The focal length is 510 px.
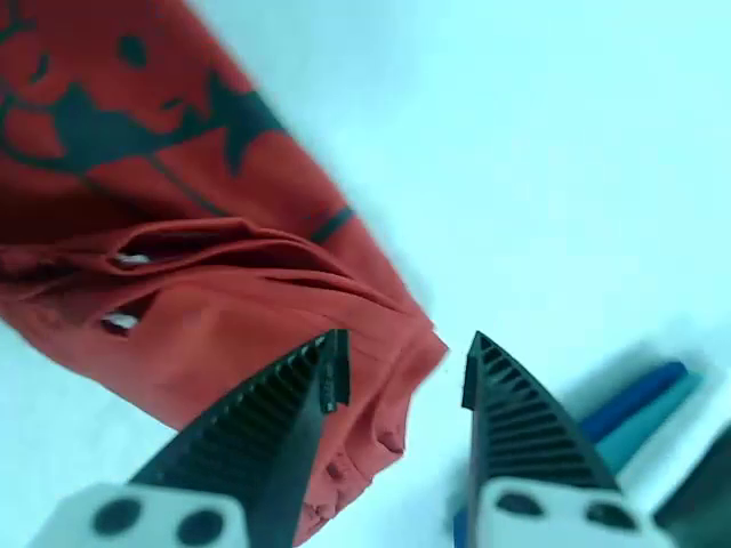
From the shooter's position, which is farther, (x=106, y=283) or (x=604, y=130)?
(x=604, y=130)

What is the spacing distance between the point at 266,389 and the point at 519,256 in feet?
0.452

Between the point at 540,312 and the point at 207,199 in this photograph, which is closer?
the point at 207,199

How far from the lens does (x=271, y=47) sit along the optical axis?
175mm

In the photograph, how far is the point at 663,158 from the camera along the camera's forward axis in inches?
8.51

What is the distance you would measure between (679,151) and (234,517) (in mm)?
223

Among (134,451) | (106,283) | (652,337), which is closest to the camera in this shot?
(106,283)

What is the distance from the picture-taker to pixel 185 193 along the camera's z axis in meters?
0.172

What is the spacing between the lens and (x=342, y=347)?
13.0 centimetres

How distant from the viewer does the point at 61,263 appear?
0.530 ft

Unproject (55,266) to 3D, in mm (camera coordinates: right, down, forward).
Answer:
(-100, -2, 162)

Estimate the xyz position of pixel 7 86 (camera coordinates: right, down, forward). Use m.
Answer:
(-0.110, -0.056, 0.152)

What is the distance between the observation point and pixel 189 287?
0.556ft

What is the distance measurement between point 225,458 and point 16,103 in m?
0.135

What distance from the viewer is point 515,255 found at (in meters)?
0.212

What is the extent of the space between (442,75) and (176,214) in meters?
0.106

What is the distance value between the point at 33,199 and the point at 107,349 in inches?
2.08

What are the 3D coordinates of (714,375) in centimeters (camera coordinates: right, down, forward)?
(14.6, 4.4, 22.4)

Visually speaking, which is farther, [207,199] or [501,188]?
[501,188]

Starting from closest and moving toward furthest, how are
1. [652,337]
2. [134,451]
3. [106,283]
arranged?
[106,283], [134,451], [652,337]

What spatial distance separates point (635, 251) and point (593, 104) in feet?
0.217

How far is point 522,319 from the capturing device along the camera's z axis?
220 millimetres

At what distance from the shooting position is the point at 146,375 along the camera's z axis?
6.76 inches
